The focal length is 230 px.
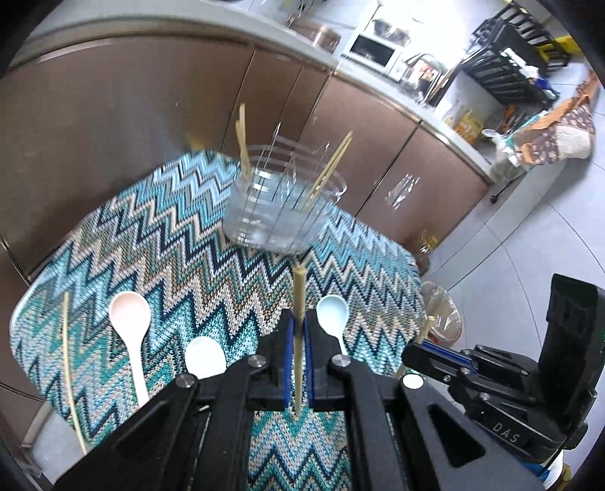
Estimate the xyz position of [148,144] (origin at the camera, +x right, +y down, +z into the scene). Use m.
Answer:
(-0.276, -0.203, 0.325)

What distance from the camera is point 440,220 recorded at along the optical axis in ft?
3.269

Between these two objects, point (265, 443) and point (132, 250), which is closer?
point (265, 443)

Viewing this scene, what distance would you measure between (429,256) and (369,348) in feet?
3.305

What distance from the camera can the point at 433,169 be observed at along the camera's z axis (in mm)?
879

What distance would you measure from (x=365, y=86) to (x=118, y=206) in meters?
1.011

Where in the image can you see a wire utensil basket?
[282,215]

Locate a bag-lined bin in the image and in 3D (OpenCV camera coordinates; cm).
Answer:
[444, 321], at (62.2, 28.8, 82.3)

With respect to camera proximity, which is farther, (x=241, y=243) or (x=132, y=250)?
(x=241, y=243)

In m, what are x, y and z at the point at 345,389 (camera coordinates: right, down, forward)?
(0.015, 0.045, 0.067)

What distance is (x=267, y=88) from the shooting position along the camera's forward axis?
0.540m

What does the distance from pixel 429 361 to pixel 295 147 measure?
3.802ft

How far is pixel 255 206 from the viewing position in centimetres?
28.8

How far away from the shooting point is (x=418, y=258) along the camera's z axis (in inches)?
40.64

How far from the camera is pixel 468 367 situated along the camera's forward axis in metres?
0.111

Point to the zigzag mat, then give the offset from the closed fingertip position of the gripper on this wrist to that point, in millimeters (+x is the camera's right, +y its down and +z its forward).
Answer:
[170, 264], offset (-170, -21, 144)

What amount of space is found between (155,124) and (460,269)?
48.08 inches

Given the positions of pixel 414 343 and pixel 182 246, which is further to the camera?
pixel 182 246

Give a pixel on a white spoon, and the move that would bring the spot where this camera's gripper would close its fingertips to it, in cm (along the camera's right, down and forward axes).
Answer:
[204, 357], offset (-9.8, 7.3, 8.0)

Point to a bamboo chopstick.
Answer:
(300,291)

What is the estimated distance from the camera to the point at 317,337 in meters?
0.094

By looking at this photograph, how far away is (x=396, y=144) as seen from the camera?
0.895 m

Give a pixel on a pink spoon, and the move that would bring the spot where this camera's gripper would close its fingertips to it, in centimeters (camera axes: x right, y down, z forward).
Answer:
(131,321), offset (-18.2, 3.8, 6.5)
